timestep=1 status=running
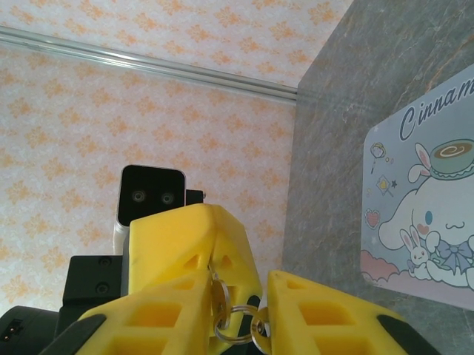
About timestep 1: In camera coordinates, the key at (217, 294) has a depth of 9.1 cm.
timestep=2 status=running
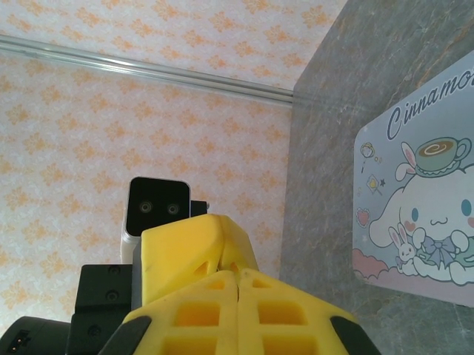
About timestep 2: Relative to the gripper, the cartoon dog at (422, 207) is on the right.
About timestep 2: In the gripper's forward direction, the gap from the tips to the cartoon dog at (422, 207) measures 7.6 cm.
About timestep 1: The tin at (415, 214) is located 14.3 cm from the end effector's fingertips.
